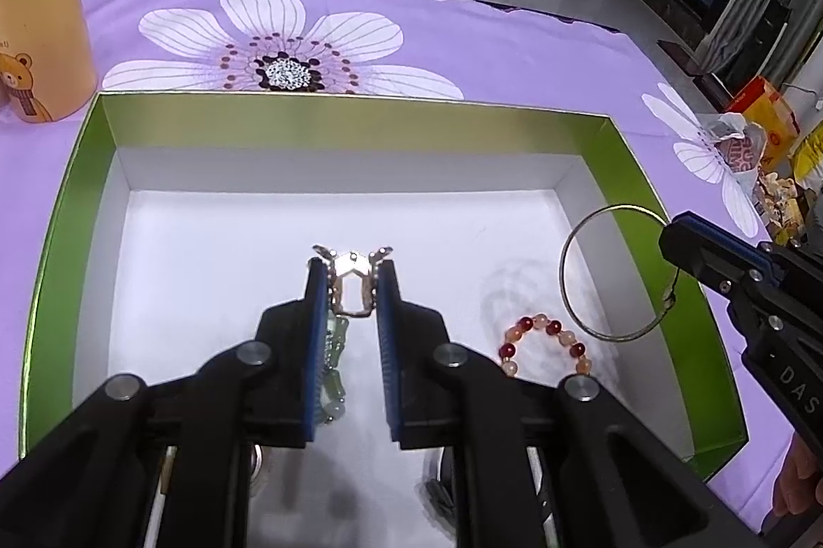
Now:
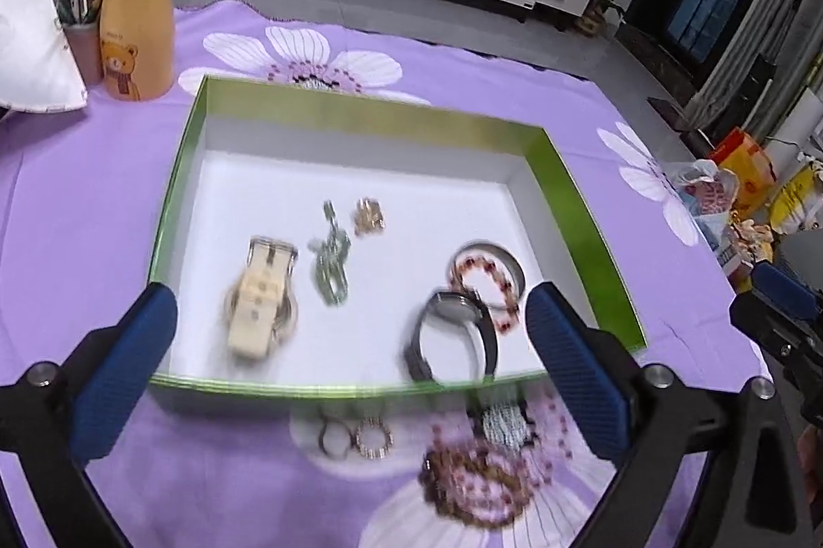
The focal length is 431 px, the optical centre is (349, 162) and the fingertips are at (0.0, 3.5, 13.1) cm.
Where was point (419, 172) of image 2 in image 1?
[438, 187]
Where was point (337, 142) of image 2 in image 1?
[314, 162]
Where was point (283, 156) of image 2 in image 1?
[240, 187]
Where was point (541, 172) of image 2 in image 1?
[603, 172]
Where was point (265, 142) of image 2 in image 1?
[209, 173]
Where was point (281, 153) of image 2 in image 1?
[235, 184]
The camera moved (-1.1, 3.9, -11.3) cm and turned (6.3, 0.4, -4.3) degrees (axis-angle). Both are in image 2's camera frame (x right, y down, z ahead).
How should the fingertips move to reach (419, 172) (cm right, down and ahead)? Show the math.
Same point in image 1: (438, 187)
Lens distortion: small
Without the rotation = (438, 187) rotated by (-6.3, -0.4, 4.3) degrees = (432, 242)
Shift in y = 242 - 172 = 70 px
Pixels from centre = 242 - 162 = 80 px
Depth = (focal length · move down - pixels from centre · move ahead) / shift = (431 · 3.9 - 80 · (-11.3)) / 70 = (1680.9 - (-904)) / 70 = 2584.9 / 70 = 36.9 cm
Right of the camera = (x - centre x) · depth / focal length = (419 - 349) · 36.9 / 431 = 6.0 cm
Down from the camera = (y - centre y) · depth / focal length = (172 - 162) · 36.9 / 431 = 0.9 cm
Offset = (right, down, depth) - fingertips = (6.0, 0.9, 36.9) - (0.0, 3.5, 13.1) = (6.0, -2.6, 23.8) cm
If I closed now, would that point be between the fingertips? no
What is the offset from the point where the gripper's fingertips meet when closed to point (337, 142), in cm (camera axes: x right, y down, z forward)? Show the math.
Same point in image 1: (314, 162)
Lens distortion: small
Without the rotation = (314, 162) rotated by (-6.3, -0.4, 4.3) degrees = (309, 207)
Shift in y = 207 - 142 = 65 px
Pixels from centre = 207 - 162 = 45 px
Depth = (focal length · move down - pixels from centre · move ahead) / shift = (431 · 3.9 - 45 · (-11.3)) / 65 = (1680.9 - (-508.5)) / 65 = 2189.4 / 65 = 33.7 cm
Right of the camera = (x - centre x) · depth / focal length = (337 - 349) · 33.7 / 431 = -0.9 cm
Down from the camera = (y - centre y) · depth / focal length = (142 - 162) · 33.7 / 431 = -1.6 cm
Offset = (right, down, depth) - fingertips = (-0.9, -1.6, 33.7) - (0.0, 3.5, 13.1) = (-0.9, -5.1, 20.6) cm
If I closed now, would that point be between the fingertips? no
